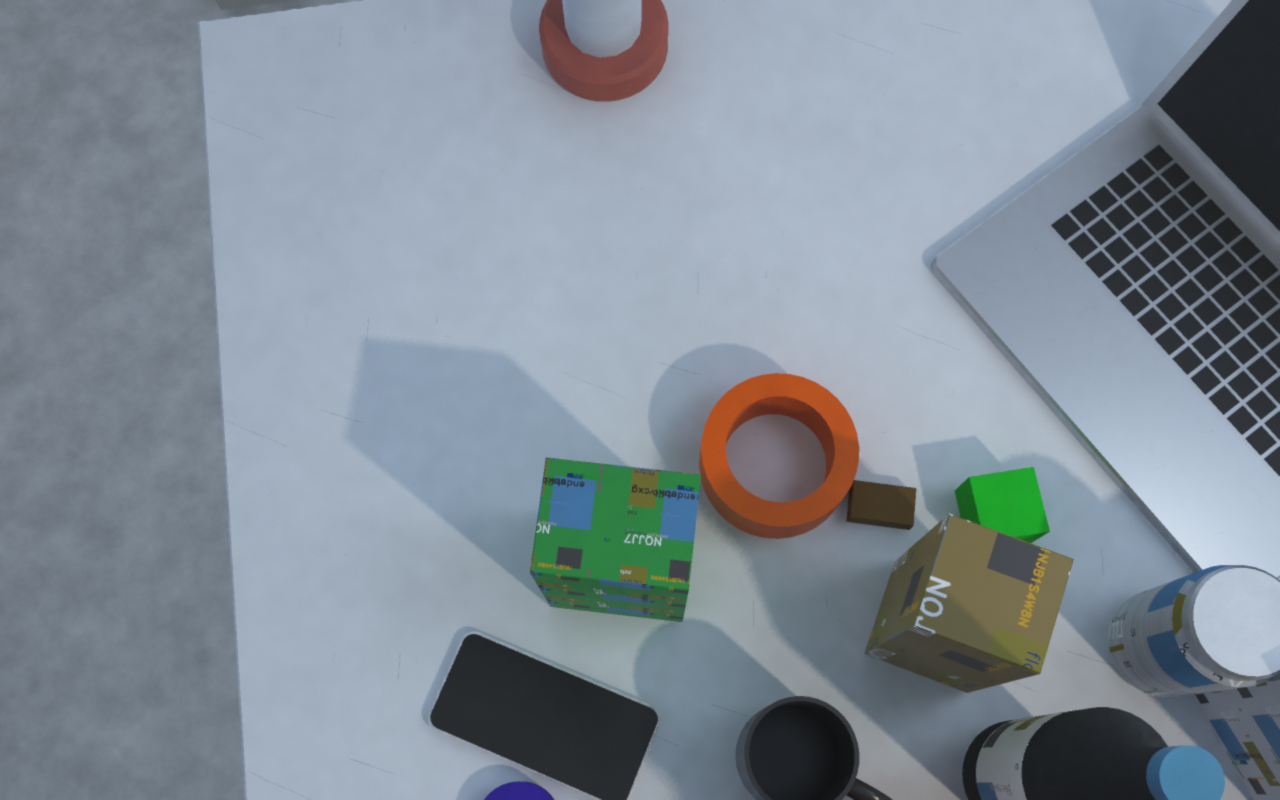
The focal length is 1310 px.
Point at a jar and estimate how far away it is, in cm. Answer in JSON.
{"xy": [1200, 633], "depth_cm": 78.2}
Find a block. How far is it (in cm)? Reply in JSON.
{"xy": [1005, 503], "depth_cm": 90.2}
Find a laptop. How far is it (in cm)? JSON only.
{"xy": [1159, 294], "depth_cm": 97.8}
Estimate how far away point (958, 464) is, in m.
0.958
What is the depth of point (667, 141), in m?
1.031
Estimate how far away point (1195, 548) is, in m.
0.927
